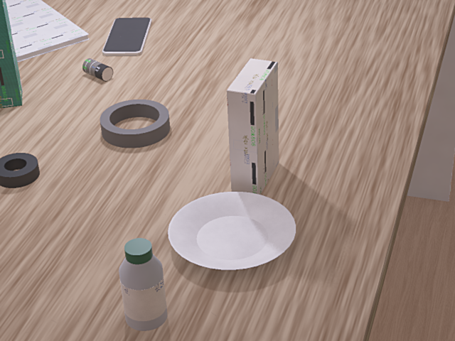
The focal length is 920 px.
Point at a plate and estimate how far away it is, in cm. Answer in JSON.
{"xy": [232, 230], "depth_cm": 118.1}
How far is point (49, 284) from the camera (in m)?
1.113
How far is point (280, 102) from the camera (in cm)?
145.8
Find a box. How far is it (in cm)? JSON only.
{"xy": [253, 126], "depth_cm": 118.1}
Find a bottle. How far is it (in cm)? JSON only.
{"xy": [142, 286], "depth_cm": 100.3}
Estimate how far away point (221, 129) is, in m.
1.397
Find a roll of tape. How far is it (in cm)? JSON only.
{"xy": [23, 171], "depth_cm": 128.8}
